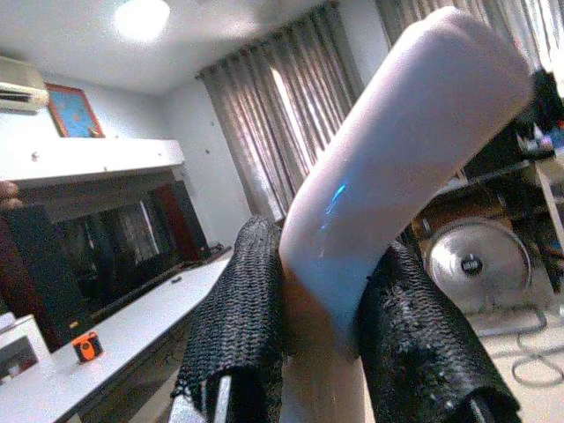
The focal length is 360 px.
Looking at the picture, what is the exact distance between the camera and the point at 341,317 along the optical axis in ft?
0.236

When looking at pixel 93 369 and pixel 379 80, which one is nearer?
pixel 379 80

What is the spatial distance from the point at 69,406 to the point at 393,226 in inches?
43.86

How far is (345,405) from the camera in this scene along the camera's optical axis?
0.084 meters

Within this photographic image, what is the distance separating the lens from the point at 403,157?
0.063m

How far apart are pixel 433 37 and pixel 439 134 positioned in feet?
0.054

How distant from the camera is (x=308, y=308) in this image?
0.072m

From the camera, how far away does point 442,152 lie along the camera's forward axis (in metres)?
0.063

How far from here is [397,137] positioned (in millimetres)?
62

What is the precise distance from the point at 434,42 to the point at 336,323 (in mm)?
55

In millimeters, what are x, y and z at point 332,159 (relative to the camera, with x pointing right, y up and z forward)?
(10, 9, 68)

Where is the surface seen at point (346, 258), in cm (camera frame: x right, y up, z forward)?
(1.2, -1.0, 6.8)

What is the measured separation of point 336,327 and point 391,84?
0.158 feet

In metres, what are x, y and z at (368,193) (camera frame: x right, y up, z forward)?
(0.016, 0.002, 0.064)

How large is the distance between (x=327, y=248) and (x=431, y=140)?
0.088 ft

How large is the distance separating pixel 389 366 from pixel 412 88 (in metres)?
0.047

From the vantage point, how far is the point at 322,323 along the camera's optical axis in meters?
0.073

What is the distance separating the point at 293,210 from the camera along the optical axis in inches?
2.88

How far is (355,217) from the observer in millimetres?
65

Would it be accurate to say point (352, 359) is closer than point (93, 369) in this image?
Yes
